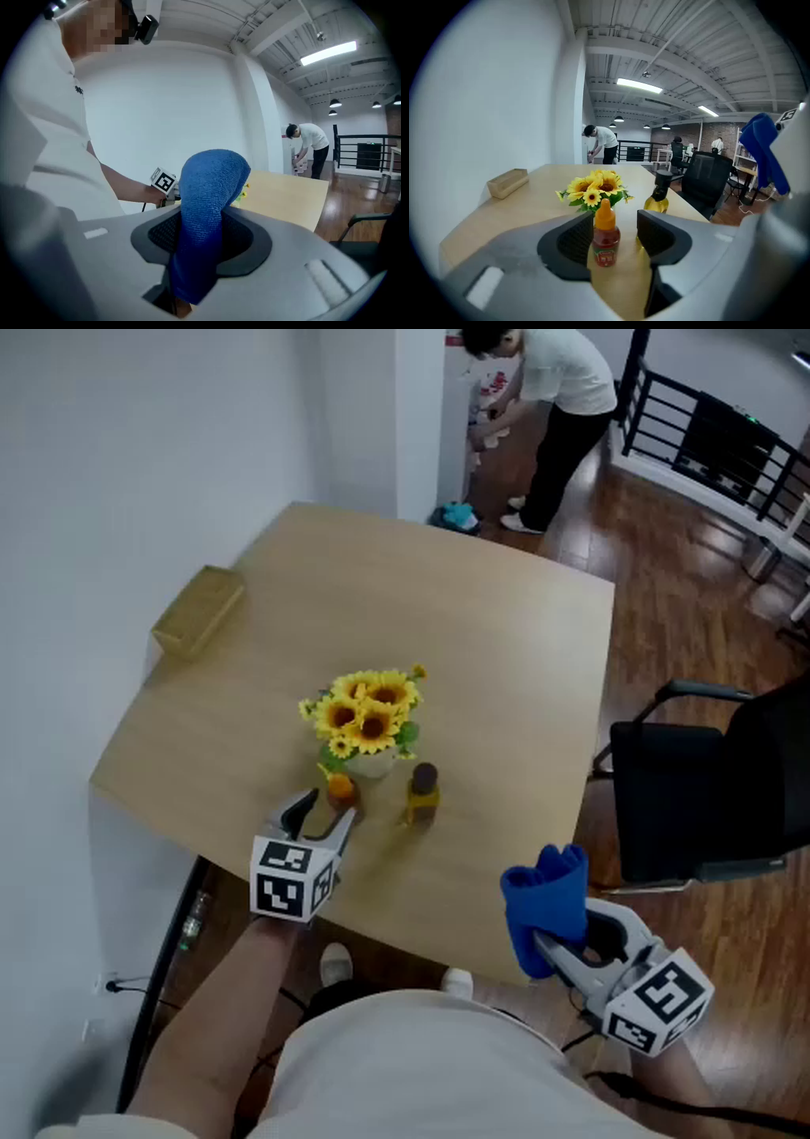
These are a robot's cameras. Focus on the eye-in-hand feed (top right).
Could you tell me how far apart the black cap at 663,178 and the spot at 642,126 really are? about 535.5cm
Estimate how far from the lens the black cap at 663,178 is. about 16.5cm
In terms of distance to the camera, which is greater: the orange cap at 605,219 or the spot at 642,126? the spot at 642,126
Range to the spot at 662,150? about 307.2cm
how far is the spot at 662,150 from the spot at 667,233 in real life about 351.3cm
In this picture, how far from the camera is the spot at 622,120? about 434.8cm
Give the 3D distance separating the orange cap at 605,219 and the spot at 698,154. about 126.9cm
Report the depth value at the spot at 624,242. about 21.3cm
